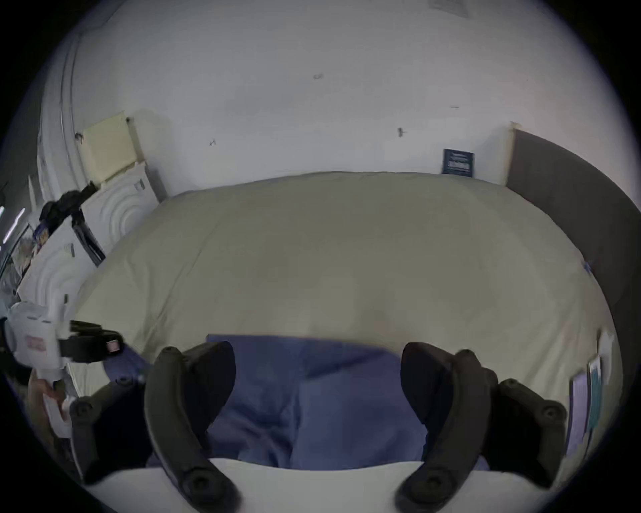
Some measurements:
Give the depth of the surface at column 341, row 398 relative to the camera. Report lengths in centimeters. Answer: 17.6 cm.
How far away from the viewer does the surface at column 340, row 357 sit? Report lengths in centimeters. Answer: 21.4 cm.
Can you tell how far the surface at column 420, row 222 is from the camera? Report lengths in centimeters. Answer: 41.9 cm.
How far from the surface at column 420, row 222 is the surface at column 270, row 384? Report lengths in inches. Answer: 17.7 in.
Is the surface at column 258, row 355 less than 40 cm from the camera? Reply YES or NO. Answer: YES.
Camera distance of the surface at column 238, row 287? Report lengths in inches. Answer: 13.0 in.
